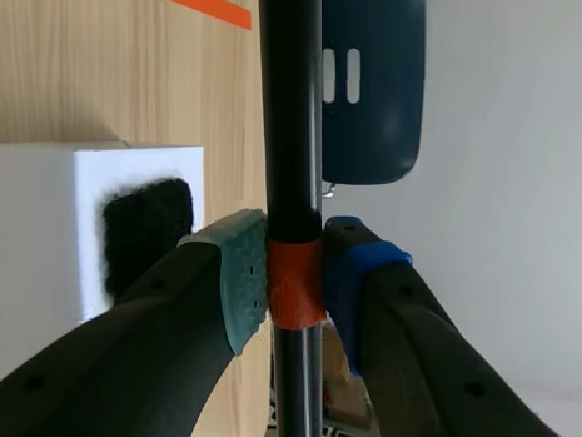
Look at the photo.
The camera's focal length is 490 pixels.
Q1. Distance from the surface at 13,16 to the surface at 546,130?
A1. About 1.241 metres.

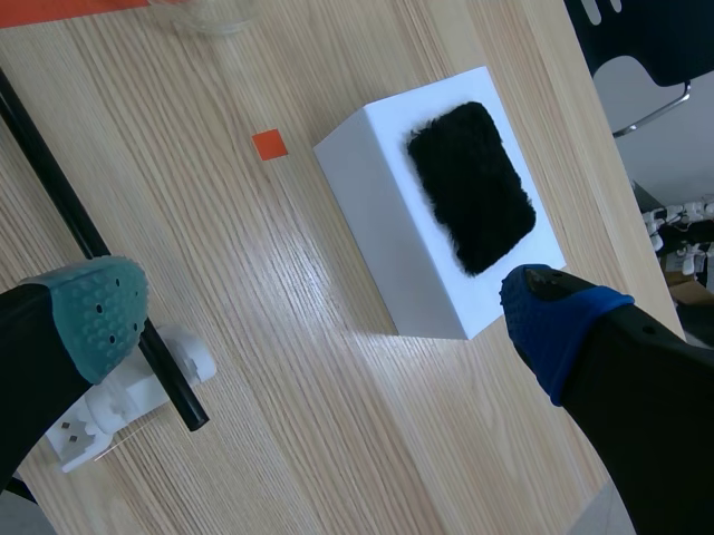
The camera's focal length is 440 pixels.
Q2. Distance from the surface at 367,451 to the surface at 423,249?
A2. About 0.158 metres.

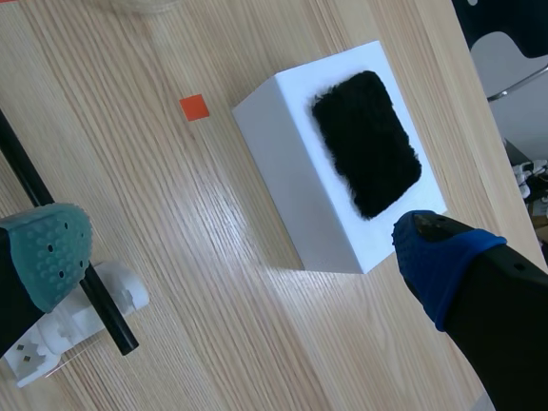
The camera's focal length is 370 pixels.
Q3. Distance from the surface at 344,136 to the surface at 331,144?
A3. About 0.012 metres.

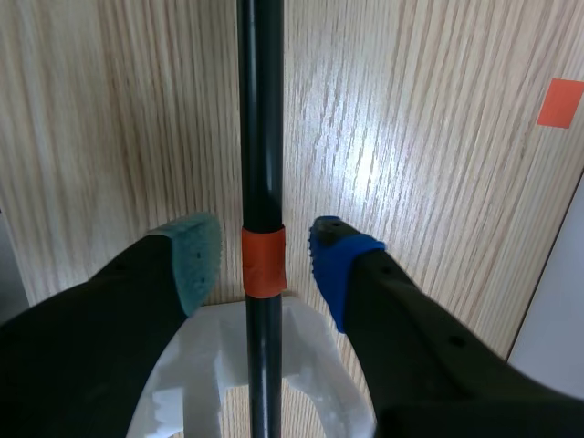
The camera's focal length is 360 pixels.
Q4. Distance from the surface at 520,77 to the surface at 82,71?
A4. About 0.151 metres.

